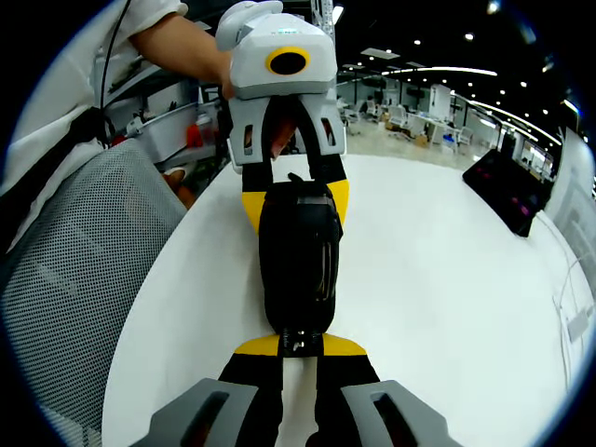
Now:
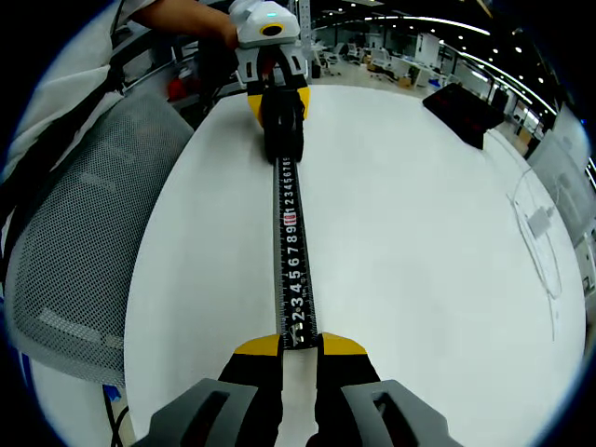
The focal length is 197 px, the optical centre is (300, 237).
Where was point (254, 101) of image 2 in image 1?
[251, 203]
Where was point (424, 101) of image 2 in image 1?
[464, 174]
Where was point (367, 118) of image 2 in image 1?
[413, 216]
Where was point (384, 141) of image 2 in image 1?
[439, 261]
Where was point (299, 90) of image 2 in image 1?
[331, 186]
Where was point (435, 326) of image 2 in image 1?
out of view
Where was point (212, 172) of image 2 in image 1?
[188, 311]
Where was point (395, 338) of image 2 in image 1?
out of view
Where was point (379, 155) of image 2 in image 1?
[436, 294]
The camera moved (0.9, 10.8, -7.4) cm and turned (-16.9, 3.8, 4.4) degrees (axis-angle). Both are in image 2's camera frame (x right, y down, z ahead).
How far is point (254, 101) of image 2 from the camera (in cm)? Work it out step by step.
In image 1: (251, 203)
Lens distortion: too large to triangulate
Depth ≈ 20.5 cm
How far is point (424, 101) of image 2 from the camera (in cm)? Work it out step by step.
In image 1: (464, 174)
Lens distortion: too large to triangulate
Depth ≈ 38.4 cm
